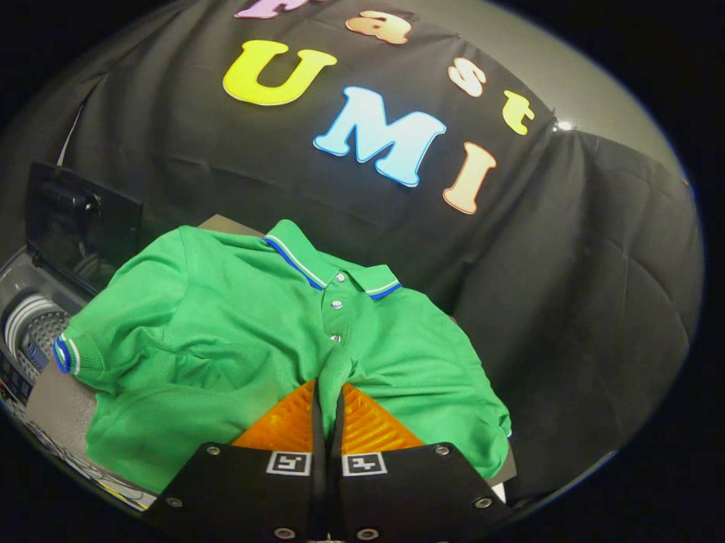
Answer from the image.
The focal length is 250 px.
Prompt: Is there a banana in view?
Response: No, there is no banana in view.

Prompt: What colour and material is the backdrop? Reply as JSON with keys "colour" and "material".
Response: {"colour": "black", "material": "cloth"}

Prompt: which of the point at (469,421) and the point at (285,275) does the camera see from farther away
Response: The point at (285,275)

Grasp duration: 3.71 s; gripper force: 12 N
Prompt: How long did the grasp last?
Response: The grasp lasted 3.71 s.

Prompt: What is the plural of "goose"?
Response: Geese

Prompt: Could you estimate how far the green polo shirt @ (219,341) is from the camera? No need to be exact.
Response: About 146 mm

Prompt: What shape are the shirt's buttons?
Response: The buttons are round.

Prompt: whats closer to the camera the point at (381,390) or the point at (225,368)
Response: The point at (225,368)

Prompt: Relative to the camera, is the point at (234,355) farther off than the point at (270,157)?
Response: Nope

